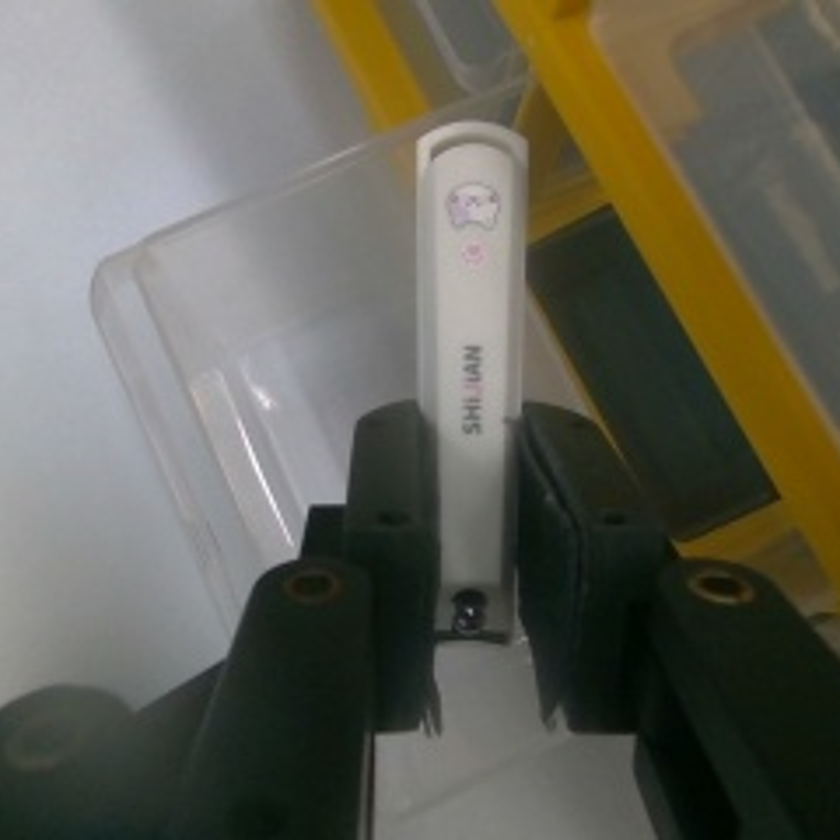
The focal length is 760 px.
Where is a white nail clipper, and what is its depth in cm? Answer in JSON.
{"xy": [470, 152], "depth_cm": 8.5}
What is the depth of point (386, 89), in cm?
23.9
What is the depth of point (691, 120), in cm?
12.9
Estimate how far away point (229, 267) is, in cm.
16.1
